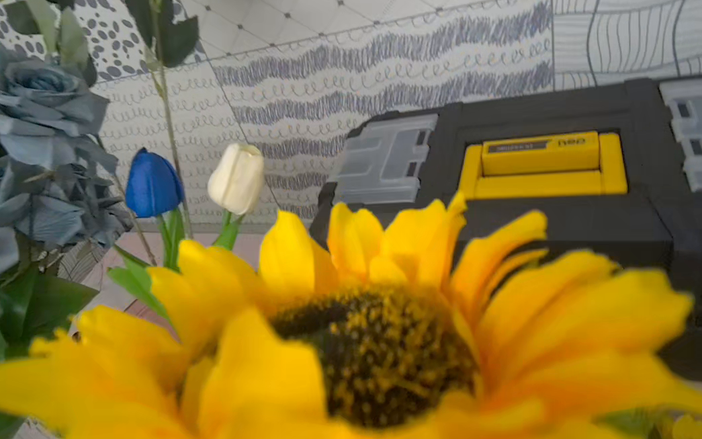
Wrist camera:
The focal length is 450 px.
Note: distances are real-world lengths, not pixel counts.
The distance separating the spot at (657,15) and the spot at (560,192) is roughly 8 in.
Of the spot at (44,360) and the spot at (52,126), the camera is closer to the spot at (44,360).
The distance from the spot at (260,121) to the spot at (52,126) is 15 in.
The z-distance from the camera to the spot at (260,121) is 25 in.
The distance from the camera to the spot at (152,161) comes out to 12 in.
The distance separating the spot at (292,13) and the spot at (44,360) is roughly 20 in.
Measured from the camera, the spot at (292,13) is 20 in away.
